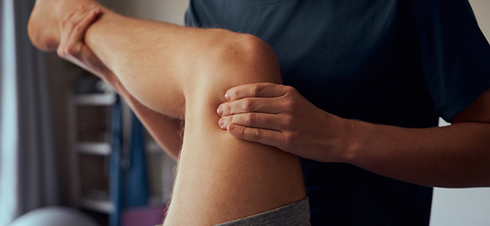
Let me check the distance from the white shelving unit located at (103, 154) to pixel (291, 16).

1.59 m

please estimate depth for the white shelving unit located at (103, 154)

2.05 m

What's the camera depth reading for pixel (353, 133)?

0.52 m

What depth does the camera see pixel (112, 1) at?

2.26 m

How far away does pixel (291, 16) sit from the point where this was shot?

0.66 m

